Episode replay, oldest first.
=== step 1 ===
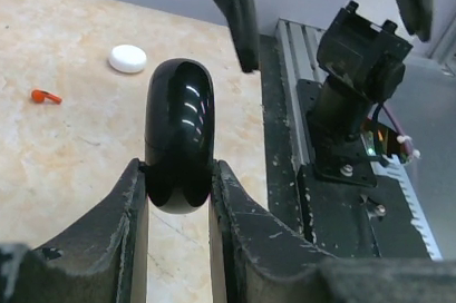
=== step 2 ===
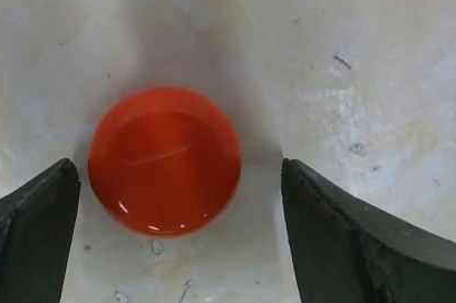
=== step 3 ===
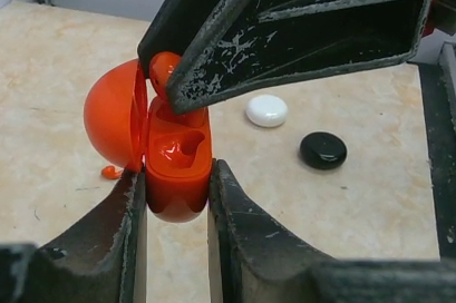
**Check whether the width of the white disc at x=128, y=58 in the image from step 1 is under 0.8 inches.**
No

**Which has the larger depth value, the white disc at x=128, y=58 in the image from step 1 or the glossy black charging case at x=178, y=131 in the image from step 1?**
Farther: the white disc

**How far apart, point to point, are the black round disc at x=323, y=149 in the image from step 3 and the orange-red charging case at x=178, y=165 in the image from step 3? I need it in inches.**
It's about 14.3 inches.

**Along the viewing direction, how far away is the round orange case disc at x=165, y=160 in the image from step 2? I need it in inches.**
5.5 inches or so.

